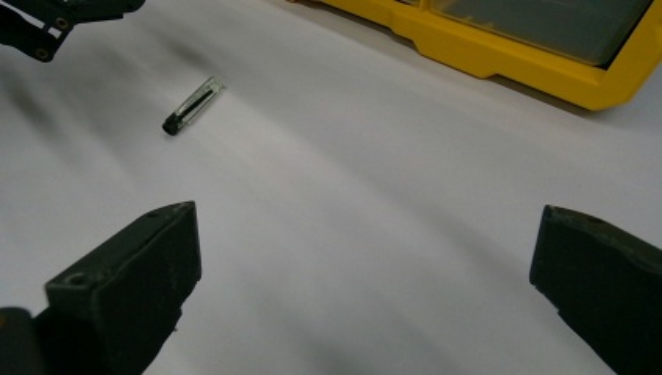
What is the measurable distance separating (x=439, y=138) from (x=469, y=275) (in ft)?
0.274

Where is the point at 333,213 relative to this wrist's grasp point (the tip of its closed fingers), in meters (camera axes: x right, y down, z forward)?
(-0.007, 0.006, 0.055)

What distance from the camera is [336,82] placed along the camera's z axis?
23.3 cm

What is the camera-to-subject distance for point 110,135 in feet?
0.701

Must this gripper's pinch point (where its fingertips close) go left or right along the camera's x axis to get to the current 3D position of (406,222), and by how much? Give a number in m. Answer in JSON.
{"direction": "right", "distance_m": 0.027}

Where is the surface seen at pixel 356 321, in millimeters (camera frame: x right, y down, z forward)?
(10, 53, 135)

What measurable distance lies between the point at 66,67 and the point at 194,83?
0.117m

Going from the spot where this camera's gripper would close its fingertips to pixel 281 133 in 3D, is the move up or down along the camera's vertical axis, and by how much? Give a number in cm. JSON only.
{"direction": "up", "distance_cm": 3.9}

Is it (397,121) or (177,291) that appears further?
(397,121)

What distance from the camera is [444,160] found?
18.4 cm

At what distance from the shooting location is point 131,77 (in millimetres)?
253

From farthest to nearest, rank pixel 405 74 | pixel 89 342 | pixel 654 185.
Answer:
pixel 405 74 > pixel 654 185 > pixel 89 342

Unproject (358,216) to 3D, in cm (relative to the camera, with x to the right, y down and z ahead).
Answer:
(1.3, 1.4, 16.5)

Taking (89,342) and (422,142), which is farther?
(422,142)

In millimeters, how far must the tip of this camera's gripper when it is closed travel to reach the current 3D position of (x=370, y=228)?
51

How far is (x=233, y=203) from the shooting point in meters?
0.174

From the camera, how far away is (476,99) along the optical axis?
21.4 centimetres

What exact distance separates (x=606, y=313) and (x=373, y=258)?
8.9 centimetres

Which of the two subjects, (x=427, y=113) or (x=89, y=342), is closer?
(x=89, y=342)

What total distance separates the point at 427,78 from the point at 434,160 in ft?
0.247

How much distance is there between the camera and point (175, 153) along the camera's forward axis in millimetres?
199

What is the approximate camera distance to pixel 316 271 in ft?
0.488

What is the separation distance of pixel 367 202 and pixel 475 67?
0.418 feet

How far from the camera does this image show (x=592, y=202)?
162 millimetres

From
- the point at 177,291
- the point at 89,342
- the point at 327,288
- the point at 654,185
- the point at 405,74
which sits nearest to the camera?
the point at 89,342

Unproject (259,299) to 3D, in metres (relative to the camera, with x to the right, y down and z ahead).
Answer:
(-0.030, 0.047, 0.142)
